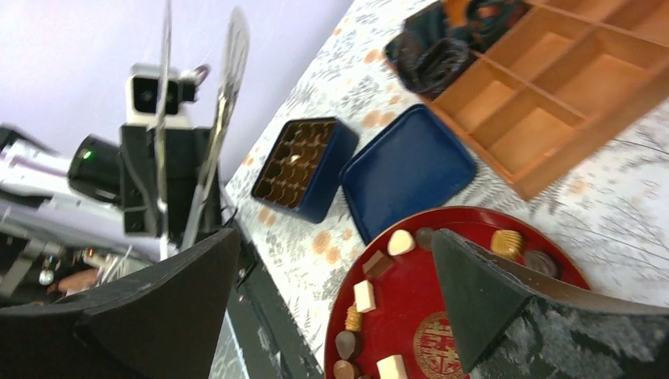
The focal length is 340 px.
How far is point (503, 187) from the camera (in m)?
0.391
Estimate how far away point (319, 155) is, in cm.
61.2
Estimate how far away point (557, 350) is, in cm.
6.5
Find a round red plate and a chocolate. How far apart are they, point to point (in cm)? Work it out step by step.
Round red plate: at (405, 327), depth ≈ 39.4 cm
Chocolate: at (379, 262), depth ≈ 44.0 cm
Difference in the image plane ≈ 7.0 cm
Depth difference = 44.0 − 39.4 = 4.6 cm
Total distance = √(difference in the image plane² + depth difference²) = √(7.0² + 4.6²) = 8.4 cm
